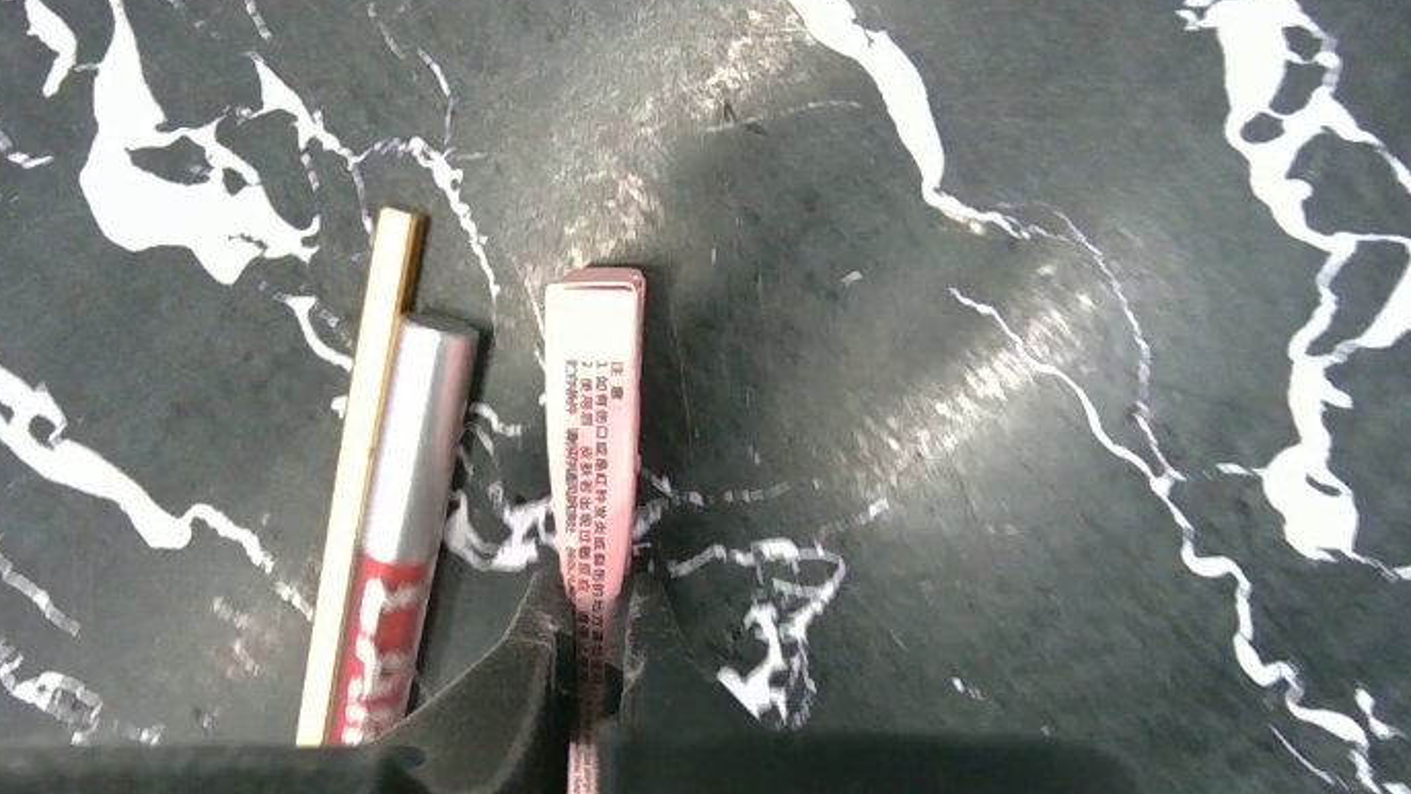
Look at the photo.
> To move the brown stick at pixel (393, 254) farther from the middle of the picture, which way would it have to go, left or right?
left
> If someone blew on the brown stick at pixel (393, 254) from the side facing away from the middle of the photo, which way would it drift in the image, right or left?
right
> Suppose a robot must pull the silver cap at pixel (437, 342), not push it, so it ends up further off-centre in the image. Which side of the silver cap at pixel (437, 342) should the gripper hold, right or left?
left
